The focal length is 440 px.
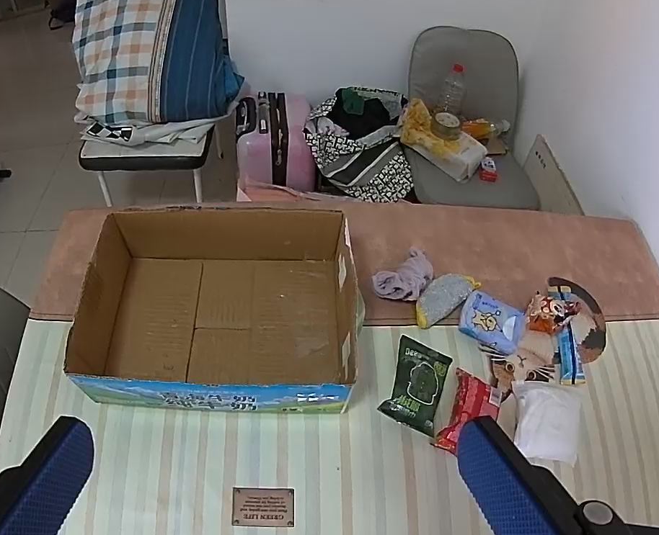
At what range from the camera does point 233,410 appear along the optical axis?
503 millimetres

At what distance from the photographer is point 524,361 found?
1.952 feet

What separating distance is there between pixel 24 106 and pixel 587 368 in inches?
111.99

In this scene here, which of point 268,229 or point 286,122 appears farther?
point 286,122

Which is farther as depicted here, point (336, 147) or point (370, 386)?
point (336, 147)

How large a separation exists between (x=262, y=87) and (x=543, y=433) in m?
1.246

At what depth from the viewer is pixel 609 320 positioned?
653mm

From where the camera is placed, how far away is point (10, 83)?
2.218 metres

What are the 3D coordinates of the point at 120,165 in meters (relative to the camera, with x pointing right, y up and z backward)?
(-0.619, 0.316, -1.194)

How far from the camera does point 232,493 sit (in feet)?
1.493

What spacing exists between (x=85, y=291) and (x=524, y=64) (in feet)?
4.600

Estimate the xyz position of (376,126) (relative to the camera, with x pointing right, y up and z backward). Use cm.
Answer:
(15.2, 43.5, -131.4)

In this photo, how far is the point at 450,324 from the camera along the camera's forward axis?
2.035ft

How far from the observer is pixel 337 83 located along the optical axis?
4.365 feet

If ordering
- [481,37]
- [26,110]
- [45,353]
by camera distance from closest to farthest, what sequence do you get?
[45,353]
[481,37]
[26,110]

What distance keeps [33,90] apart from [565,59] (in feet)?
9.124

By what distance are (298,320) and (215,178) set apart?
128.0 cm

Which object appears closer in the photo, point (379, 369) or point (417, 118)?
point (379, 369)

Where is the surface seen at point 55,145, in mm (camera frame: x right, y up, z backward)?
(-1329, 625, -1816)

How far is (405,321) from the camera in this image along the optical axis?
0.617 metres

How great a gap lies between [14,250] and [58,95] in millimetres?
1214

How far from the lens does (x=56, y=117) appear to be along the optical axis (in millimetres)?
1969

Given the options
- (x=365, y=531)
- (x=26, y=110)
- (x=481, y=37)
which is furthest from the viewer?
(x=26, y=110)
